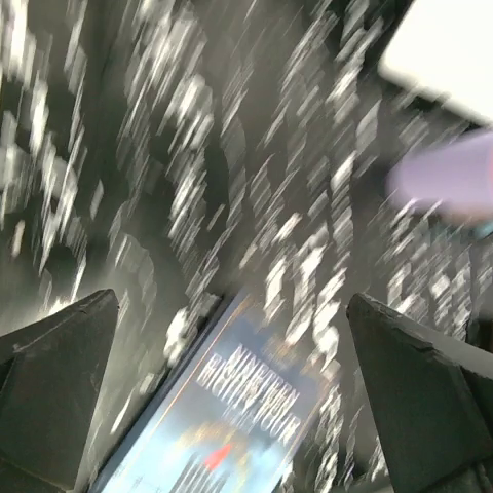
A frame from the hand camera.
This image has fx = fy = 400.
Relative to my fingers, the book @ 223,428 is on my left.
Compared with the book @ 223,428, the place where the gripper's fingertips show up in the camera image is higher.
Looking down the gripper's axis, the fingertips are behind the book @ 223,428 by 2 cm.
